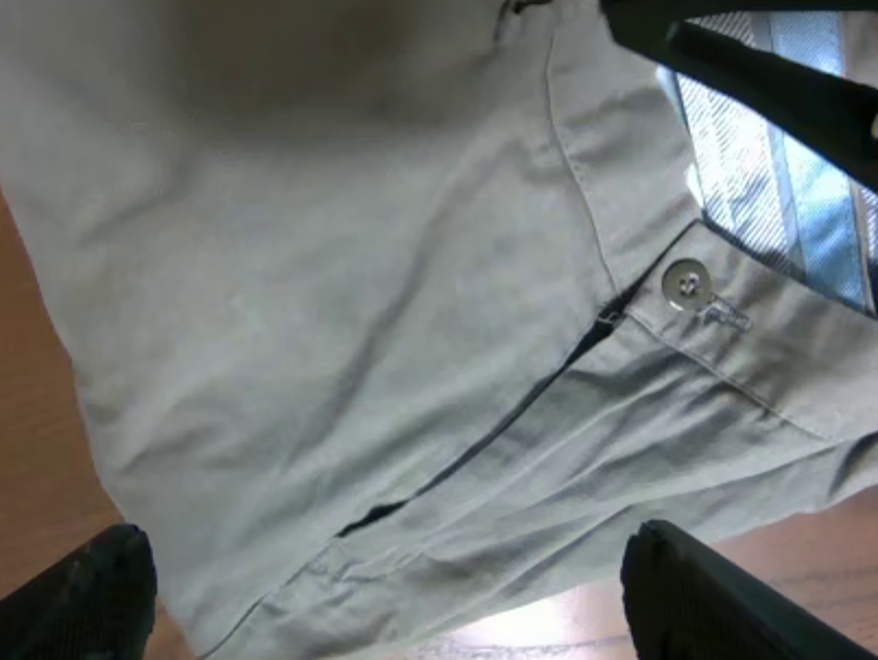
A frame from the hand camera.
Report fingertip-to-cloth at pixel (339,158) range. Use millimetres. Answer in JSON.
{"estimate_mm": 117}

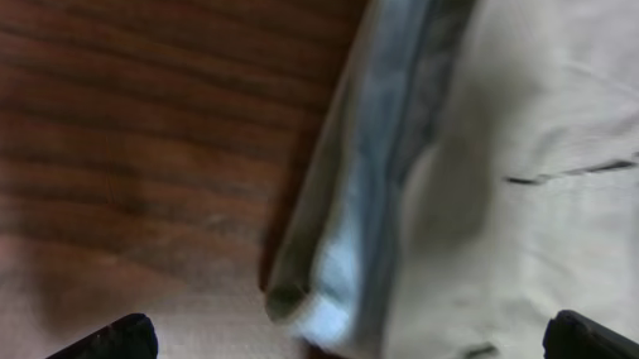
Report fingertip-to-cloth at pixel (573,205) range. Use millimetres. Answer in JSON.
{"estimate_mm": 141}

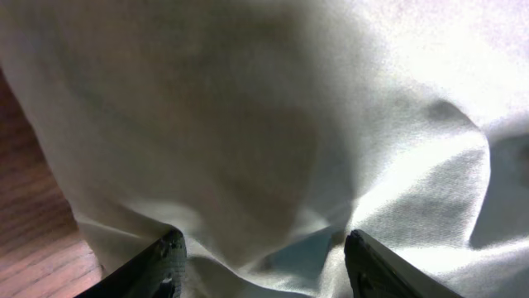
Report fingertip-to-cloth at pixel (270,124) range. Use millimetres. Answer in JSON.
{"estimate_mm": 43}

